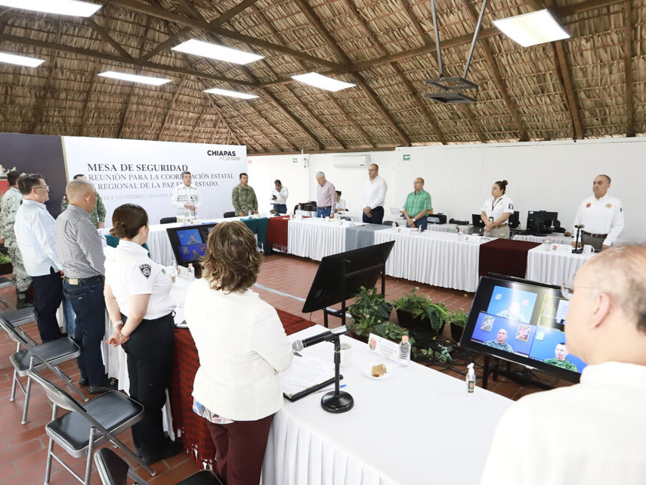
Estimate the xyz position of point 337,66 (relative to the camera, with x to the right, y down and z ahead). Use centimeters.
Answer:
(34, -388, 821)

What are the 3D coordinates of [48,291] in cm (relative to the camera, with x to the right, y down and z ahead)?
(-243, 44, 346)

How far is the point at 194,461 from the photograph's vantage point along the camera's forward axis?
2383 mm

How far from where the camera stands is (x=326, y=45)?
791 cm

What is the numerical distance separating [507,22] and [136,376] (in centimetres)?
450

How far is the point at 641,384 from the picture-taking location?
577mm

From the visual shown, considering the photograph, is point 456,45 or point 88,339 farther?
point 456,45

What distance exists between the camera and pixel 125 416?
6.85 feet

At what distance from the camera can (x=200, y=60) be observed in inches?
415

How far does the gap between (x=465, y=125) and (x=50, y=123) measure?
10.7 m

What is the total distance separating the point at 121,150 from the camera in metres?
8.62

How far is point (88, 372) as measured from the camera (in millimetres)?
3067

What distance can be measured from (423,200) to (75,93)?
9.25 metres

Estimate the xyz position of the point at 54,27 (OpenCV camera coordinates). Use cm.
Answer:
(-557, -447, 808)

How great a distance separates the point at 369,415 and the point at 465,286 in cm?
433

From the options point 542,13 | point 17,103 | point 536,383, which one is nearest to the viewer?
point 536,383

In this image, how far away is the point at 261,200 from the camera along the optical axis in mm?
15737

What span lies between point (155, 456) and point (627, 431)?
259cm

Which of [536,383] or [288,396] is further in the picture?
[536,383]

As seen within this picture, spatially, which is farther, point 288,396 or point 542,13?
point 542,13

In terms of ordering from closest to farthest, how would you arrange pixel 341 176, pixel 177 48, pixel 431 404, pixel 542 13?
pixel 431 404 < pixel 542 13 < pixel 177 48 < pixel 341 176

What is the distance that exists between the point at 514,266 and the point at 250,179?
12.9m

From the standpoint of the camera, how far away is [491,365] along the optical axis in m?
3.26
